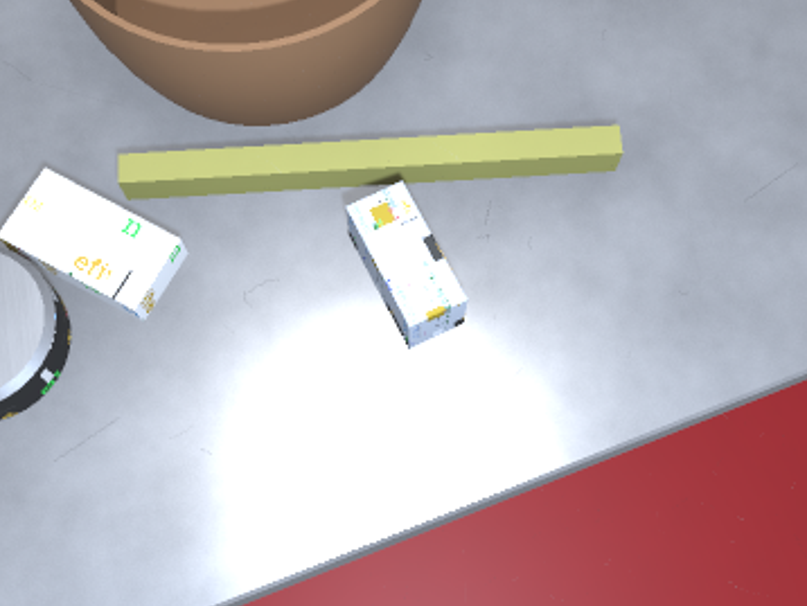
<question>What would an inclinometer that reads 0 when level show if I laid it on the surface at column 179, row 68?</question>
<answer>About 86°</answer>
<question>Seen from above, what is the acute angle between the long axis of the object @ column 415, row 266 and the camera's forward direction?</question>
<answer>About 27°</answer>
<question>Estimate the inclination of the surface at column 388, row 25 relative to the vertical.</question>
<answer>About 7°</answer>
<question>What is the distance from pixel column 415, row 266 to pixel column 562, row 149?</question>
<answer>About 4.2 inches</answer>
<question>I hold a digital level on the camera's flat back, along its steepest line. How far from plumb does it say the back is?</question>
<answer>About 71°</answer>
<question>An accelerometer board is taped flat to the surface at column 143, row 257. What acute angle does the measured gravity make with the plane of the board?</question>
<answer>About 90°</answer>
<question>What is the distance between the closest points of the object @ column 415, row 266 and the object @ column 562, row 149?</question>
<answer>About 0.6 inches</answer>
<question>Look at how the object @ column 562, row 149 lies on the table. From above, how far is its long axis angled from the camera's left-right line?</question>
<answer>About 4°</answer>
